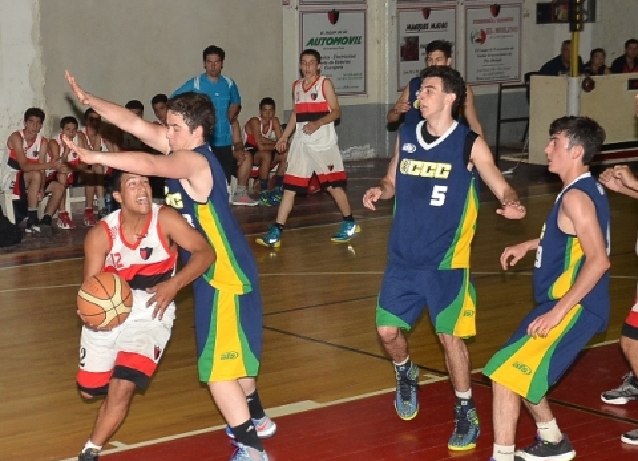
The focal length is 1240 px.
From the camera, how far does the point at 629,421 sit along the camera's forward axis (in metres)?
7.27

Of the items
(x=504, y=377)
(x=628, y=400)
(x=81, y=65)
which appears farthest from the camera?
(x=81, y=65)

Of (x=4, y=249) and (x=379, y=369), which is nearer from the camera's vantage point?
(x=379, y=369)

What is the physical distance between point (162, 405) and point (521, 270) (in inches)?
193

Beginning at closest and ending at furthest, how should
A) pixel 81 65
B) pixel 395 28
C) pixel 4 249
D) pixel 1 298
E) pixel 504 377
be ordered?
pixel 504 377 → pixel 1 298 → pixel 4 249 → pixel 81 65 → pixel 395 28

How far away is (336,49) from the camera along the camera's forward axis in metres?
19.0

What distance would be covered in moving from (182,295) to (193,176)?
499cm

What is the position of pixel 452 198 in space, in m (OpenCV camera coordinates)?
(0.71, -0.17, 6.64)

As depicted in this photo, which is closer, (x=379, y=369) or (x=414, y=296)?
(x=414, y=296)

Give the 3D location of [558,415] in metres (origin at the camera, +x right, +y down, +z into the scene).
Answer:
(1.43, 1.10, 7.39)

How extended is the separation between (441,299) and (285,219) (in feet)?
20.6

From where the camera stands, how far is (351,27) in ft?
62.7

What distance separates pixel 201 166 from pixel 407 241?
1379 mm

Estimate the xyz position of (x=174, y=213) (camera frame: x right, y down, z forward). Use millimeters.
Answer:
(-705, -84, 6089)

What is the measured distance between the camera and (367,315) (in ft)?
33.1

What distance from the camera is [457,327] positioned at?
6646 millimetres

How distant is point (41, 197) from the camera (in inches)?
555

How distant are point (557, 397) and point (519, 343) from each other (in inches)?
73.3

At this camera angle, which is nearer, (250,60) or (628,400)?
(628,400)

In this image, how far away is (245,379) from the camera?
6.90 metres

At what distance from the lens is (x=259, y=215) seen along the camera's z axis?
14805mm

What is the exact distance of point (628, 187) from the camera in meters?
6.48

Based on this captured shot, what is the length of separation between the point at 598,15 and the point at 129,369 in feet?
55.1
